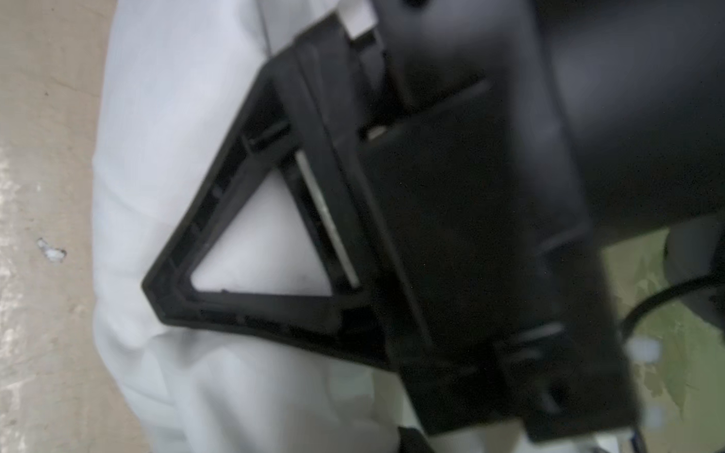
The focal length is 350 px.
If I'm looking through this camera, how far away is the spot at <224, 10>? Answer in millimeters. 79
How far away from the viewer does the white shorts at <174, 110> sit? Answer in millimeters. 81
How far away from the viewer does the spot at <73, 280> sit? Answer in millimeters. 104
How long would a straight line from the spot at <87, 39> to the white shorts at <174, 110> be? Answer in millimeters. 79
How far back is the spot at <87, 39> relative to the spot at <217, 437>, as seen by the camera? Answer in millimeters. 53
